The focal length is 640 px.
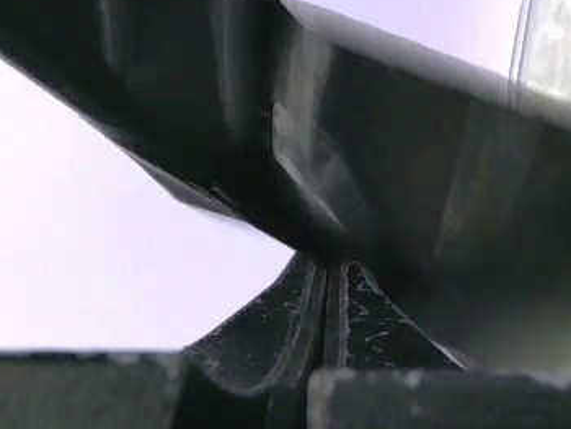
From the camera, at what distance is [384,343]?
0.281 feet

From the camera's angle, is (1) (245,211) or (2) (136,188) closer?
(1) (245,211)

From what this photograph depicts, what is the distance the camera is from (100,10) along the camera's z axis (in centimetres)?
11.4

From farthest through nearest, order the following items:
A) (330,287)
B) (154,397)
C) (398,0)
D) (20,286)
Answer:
1. (398,0)
2. (20,286)
3. (330,287)
4. (154,397)

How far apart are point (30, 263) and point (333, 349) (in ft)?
1.600

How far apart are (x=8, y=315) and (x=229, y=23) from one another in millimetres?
467

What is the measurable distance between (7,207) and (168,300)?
5.72 inches

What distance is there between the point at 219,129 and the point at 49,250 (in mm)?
438

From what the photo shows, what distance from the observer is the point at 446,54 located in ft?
2.048

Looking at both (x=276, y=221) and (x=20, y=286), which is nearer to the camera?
(x=276, y=221)

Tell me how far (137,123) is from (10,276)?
44.7 cm

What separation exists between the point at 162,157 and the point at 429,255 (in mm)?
60

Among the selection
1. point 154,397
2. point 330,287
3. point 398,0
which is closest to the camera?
point 154,397

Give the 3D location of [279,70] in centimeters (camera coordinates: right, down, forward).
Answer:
(-0.1, -2.9, 12.7)

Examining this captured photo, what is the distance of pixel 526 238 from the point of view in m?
0.136

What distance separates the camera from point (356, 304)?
0.333 ft

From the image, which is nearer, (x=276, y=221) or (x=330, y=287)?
(x=330, y=287)

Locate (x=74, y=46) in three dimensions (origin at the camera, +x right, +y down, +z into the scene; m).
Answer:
(-0.036, -0.029, 0.114)

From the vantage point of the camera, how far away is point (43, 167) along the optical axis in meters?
0.522

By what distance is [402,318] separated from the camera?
3.74 inches

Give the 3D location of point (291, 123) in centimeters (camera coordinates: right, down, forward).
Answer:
(0.1, -1.9, 13.0)

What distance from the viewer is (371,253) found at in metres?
0.139

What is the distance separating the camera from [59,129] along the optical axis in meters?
0.522
